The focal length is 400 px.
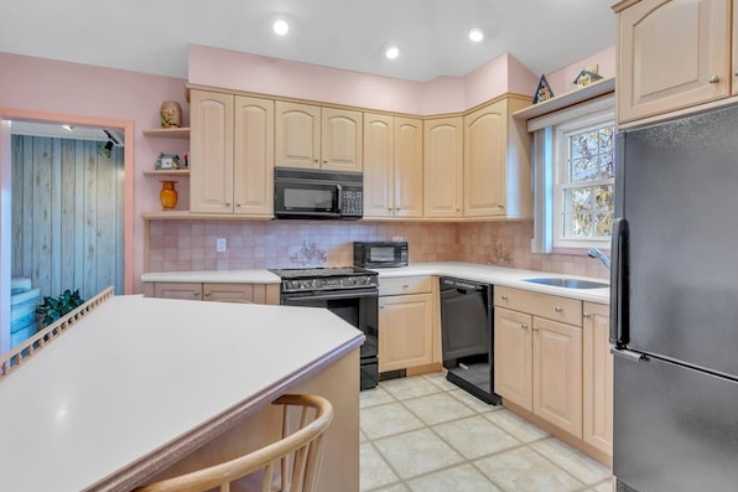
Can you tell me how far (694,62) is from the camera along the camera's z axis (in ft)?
5.23

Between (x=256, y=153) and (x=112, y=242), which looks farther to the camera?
(x=112, y=242)

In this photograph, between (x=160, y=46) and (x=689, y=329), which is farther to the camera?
(x=160, y=46)

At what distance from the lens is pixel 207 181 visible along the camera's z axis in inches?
117

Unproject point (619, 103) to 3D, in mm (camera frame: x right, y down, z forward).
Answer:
(1171, -665, 1879)

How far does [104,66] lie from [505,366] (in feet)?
12.0

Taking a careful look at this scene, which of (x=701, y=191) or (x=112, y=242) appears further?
(x=112, y=242)

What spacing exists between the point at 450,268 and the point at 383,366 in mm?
1013

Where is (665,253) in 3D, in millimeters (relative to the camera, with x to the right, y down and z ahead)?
(1181, 29, 1611)

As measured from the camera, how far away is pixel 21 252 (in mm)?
4705

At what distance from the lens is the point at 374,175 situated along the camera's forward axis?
3.49m

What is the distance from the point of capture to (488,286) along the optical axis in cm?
283

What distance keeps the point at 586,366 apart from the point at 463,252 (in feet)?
6.74

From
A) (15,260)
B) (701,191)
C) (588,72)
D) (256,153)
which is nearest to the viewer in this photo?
(701,191)

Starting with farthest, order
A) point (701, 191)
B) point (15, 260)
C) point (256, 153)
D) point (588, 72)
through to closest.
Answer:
1. point (15, 260)
2. point (256, 153)
3. point (588, 72)
4. point (701, 191)

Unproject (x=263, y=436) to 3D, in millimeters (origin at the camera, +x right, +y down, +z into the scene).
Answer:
(-297, 535, 1144)

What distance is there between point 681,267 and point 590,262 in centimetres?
129

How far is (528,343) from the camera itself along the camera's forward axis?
2.53m

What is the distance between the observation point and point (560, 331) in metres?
2.29

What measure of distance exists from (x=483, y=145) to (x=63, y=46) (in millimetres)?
3201

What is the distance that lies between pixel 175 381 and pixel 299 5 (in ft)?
8.58

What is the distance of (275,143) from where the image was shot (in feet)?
10.4

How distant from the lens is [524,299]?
2546 millimetres
